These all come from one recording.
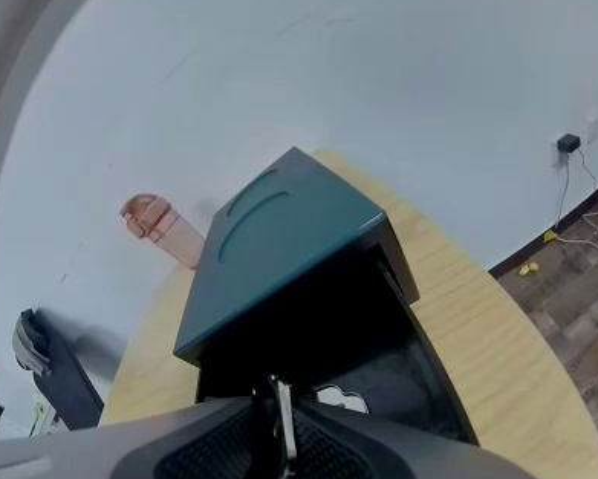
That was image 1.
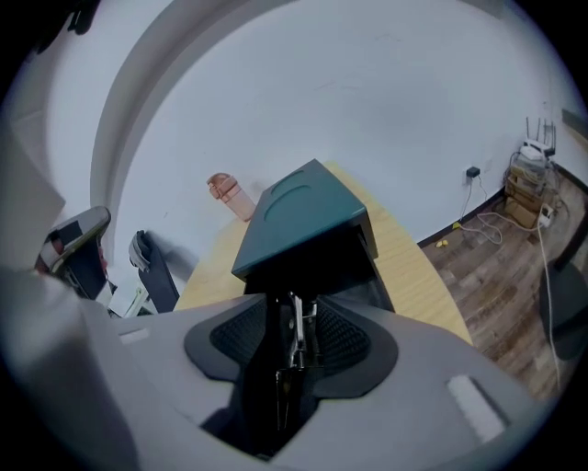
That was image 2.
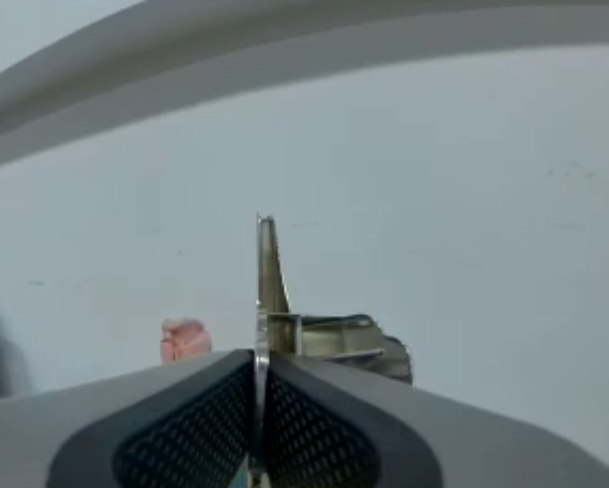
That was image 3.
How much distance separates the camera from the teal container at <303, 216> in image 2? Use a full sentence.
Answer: Along the camera's viewing axis, the teal container at <303, 216> in image 2 is 14.1 cm out.
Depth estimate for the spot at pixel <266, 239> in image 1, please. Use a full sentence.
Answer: The distance from the camera to the spot at pixel <266, 239> in image 1 is 16.0 cm.
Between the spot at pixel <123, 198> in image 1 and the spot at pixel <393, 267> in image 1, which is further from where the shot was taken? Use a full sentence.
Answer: Between the spot at pixel <393, 267> in image 1 and the spot at pixel <123, 198> in image 1, the more distant from the lens is the spot at pixel <123, 198> in image 1.
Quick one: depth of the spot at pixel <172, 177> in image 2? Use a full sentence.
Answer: Looking through the camera, the spot at pixel <172, 177> in image 2 is about 48.9 cm away.
